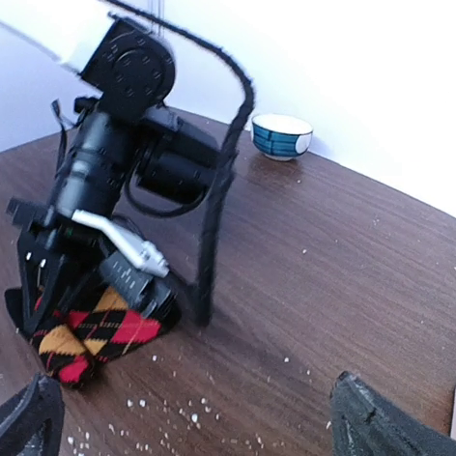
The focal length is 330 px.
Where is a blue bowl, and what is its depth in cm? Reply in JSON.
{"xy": [280, 136], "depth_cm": 52.2}
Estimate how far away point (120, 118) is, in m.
0.242
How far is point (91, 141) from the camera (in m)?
0.253
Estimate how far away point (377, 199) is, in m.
0.475
